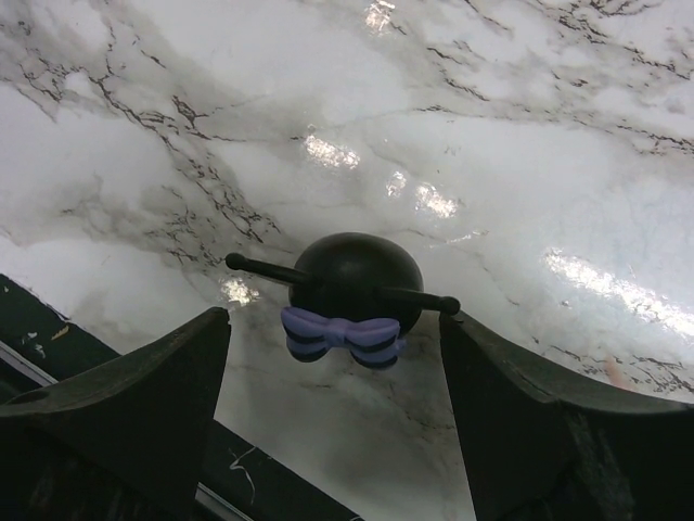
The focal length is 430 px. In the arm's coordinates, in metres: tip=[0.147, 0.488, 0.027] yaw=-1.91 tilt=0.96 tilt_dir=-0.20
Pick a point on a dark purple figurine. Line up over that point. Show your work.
Dark purple figurine: at (358, 299)
Spot straight below the gripper: (332, 319)
Offset right in the picture ≈ 0.017 m
Offset up in the picture ≈ 0.007 m
Picture right, in the arm's axes = (cos(yaw), sin(yaw)) = (cos(-1.91), sin(-1.91)) = (-0.333, -0.943)
Picture up, in the arm's axes = (-sin(yaw), cos(yaw)) = (0.943, -0.333)
Move = offset right · picture right + offset up · picture up = 0.017 · (-0.333, -0.943) + 0.007 · (0.943, -0.333) = (0.001, -0.018) m
New position = tip + move = (0.147, 0.488) + (0.001, -0.018) = (0.148, 0.470) m
Length of the move = √(0.001² + (-0.018)²) = 0.018 m
Already lined up (within 0.02 m)? 0.018 < 0.02, so yes
